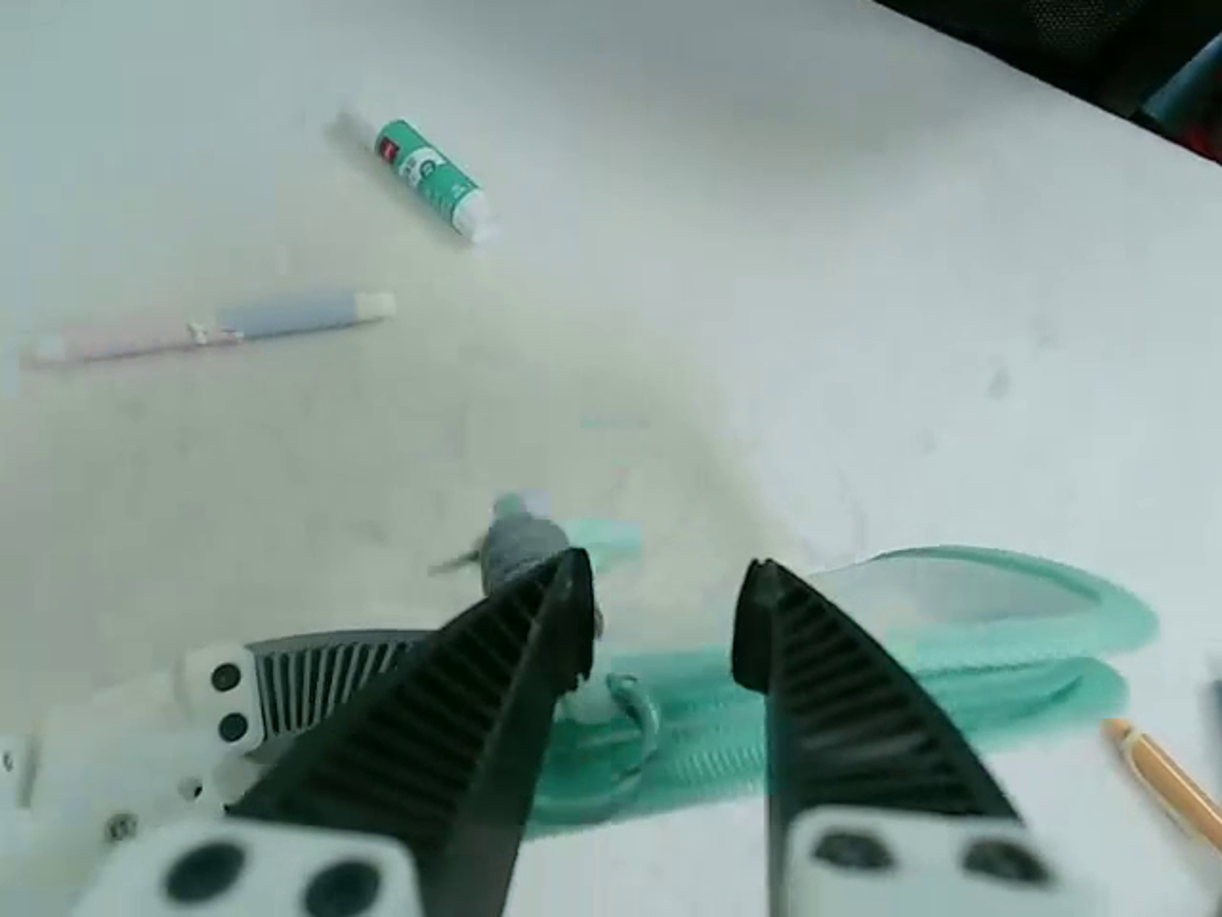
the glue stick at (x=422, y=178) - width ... 2 cm.
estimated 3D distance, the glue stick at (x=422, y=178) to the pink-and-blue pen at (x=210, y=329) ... 10 cm.
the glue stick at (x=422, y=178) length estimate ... 8 cm.
